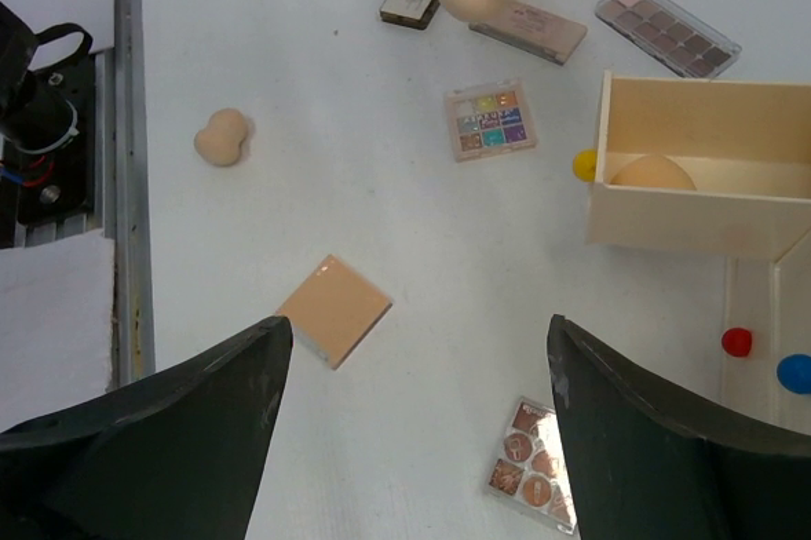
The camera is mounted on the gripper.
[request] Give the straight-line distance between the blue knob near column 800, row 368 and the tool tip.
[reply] ~8.1in.
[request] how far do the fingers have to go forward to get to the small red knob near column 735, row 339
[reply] ~4.0in.
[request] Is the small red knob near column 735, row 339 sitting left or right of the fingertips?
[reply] Right.
